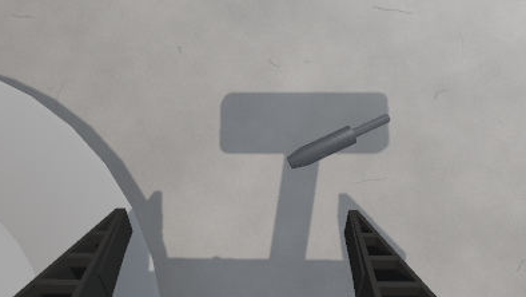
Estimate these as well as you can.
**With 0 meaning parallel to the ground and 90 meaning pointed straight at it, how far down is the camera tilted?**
about 81°

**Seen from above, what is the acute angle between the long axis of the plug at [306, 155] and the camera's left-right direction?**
about 25°

